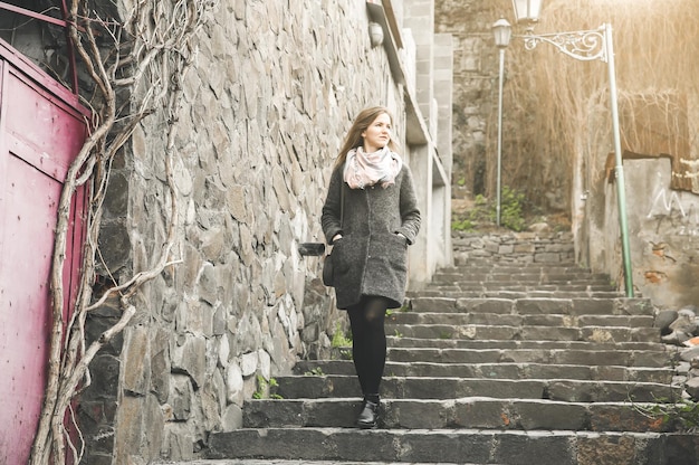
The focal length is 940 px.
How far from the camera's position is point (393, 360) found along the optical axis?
6.07m

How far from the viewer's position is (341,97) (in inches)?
307

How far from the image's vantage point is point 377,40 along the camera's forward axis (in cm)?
936

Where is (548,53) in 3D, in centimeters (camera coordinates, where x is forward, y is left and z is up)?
(1322, -280, 252)

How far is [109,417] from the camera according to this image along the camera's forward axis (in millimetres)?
3475

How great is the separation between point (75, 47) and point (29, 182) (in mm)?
642

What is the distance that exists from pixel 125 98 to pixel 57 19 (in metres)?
0.40

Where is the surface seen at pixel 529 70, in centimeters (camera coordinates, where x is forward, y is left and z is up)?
(2136, -410, 367)

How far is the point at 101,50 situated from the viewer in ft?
12.3

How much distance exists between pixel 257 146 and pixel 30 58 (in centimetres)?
187

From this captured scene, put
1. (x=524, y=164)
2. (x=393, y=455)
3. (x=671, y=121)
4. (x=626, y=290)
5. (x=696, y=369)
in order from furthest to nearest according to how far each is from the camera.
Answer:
(x=524, y=164), (x=671, y=121), (x=626, y=290), (x=696, y=369), (x=393, y=455)

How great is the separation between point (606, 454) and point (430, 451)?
753 mm

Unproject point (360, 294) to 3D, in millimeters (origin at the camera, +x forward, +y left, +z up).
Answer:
(4336, -49, -286)

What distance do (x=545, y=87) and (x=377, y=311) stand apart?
402 inches

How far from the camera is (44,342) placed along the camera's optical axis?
3342mm

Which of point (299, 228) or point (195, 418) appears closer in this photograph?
point (195, 418)

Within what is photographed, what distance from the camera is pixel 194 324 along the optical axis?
4273 mm

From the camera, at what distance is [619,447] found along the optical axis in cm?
402

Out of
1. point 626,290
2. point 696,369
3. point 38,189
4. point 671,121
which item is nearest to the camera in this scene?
point 38,189

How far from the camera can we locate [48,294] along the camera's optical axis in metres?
3.38

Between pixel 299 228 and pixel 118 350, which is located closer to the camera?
pixel 118 350

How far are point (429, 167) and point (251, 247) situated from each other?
772cm

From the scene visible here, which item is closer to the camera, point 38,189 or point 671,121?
point 38,189
